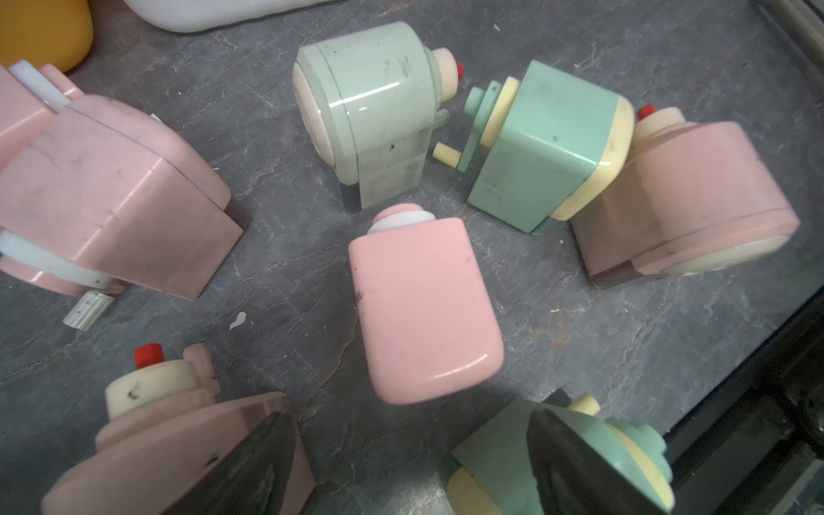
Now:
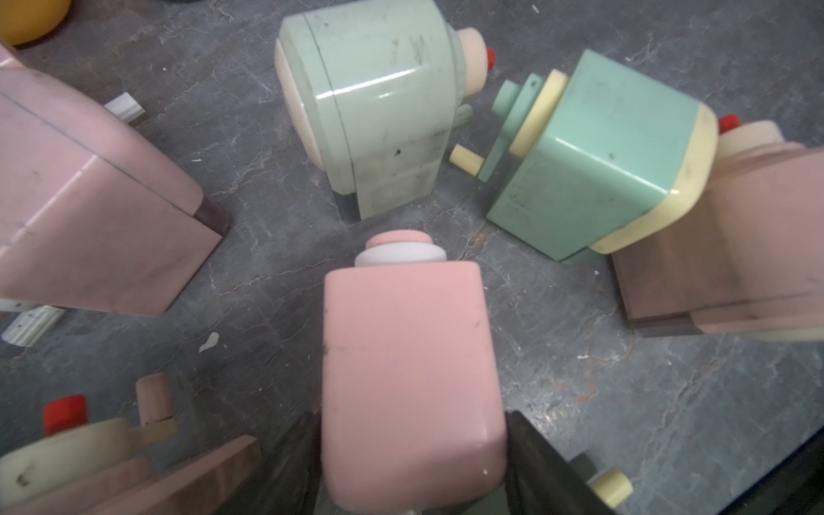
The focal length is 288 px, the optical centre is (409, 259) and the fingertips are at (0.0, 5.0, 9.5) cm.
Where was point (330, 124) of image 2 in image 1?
[340, 125]
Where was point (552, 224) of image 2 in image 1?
[520, 199]
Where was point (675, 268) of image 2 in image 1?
[617, 226]
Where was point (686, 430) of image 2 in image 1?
[643, 363]
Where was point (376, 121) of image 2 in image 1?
[375, 122]
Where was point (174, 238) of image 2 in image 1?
[209, 229]
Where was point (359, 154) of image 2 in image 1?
[363, 148]
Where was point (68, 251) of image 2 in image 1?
[139, 234]
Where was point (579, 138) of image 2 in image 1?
[530, 127]
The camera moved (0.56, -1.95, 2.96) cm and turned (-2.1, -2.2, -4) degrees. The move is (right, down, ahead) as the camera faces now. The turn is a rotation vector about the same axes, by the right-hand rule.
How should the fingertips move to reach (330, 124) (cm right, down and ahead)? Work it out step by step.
Match in image 1: (340, 125)
Lens distortion: small
Without the rotation = (340, 125) rotated by (2.1, 2.2, 4) degrees = (360, 109)
Parallax in x = 360 − 330 = 30 px
Pixels from centre = 360 − 409 = -49 px
Depth = (focal length × move right − pixels from centre × move ahead) / parallax = (288 × 0.56 − (-49) × 2.96) / 30 = (161.28 − (-145.04)) / 30 = 306.32 / 30 = 10.2 cm
Right of the camera ≈ -2.8 cm
Down from the camera ≈ -4.5 cm
Offset = (right, down, depth) − fingertips = (-2.8, -4.5, 10.2) − (0.0, 5.0, 9.5) = (-2.8, -9.5, 0.7) cm
Between the fingers? no
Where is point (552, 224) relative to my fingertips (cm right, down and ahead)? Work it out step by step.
Match in image 1: (520, 199)
Lens distortion: small, but non-square pixels can throw off triangulation
Depth by eye ≈ 14.7 cm
Right of the camera = (x − centre x) × depth / focal length = (552 − 409) × 14.7 / 288 = 7.3 cm
Down from the camera = (y − centre y) × depth / focal length = (224 − 259) × 14.7 / 288 = -1.8 cm
Offset = (right, down, depth) − fingertips = (7.3, -1.8, 14.7) − (0.0, 5.0, 9.5) = (7.3, -6.8, 5.2) cm
Between the fingers? no
